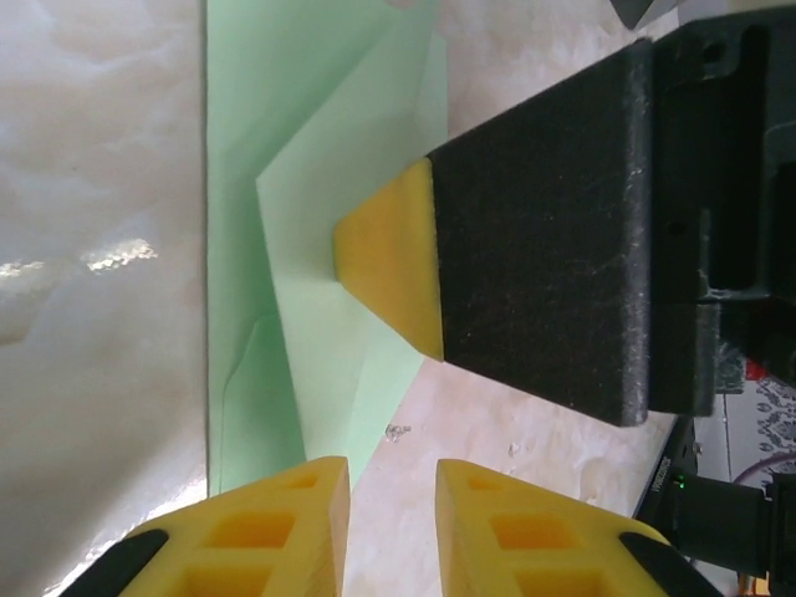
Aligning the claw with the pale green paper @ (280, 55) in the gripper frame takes 2.9 cm left and 7.4 cm up.
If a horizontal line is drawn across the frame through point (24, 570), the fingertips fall above it.
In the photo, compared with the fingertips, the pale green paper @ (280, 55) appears higher.
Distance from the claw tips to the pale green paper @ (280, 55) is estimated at 10.6 cm.
